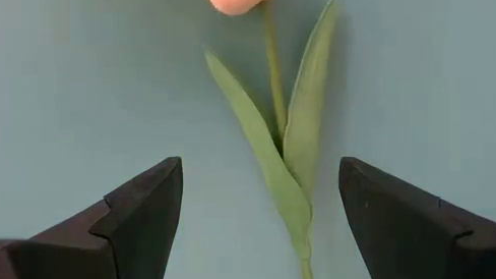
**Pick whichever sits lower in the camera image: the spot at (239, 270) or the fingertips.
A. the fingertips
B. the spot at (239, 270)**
B. the spot at (239, 270)

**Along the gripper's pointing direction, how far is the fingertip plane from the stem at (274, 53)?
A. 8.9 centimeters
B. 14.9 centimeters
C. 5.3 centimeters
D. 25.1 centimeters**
C. 5.3 centimeters

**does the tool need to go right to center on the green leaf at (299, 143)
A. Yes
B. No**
A. Yes

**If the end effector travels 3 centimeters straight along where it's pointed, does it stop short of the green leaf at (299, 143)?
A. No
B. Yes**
B. Yes

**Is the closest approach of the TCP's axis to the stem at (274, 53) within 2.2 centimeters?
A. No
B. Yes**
A. No

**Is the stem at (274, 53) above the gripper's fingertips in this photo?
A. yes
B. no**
A. yes

